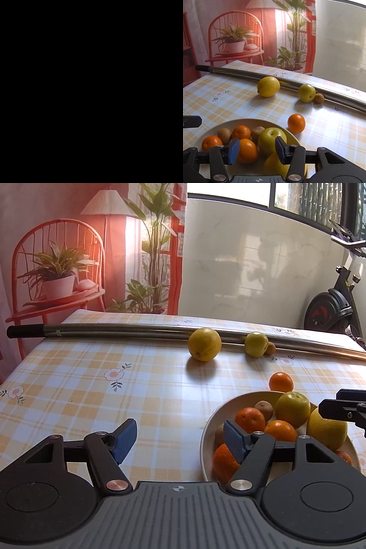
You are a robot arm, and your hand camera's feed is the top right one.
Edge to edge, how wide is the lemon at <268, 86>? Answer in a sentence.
The real width of the lemon at <268, 86> is roughly 6.2 cm.
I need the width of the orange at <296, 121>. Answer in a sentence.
The width across the orange at <296, 121> works out to 3.5 cm.
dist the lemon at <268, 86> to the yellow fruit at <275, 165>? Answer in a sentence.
The distance of the lemon at <268, 86> from the yellow fruit at <275, 165> is about 21.9 cm.
